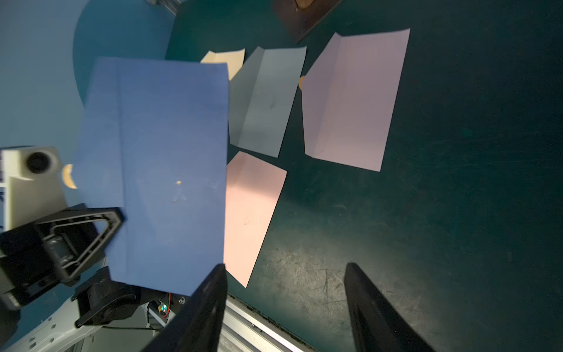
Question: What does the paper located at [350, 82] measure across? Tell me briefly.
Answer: Roughly 151 mm.

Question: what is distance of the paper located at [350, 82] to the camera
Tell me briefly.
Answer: Depth: 349 mm.

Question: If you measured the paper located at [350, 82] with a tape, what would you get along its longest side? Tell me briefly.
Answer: Probably 218 mm.

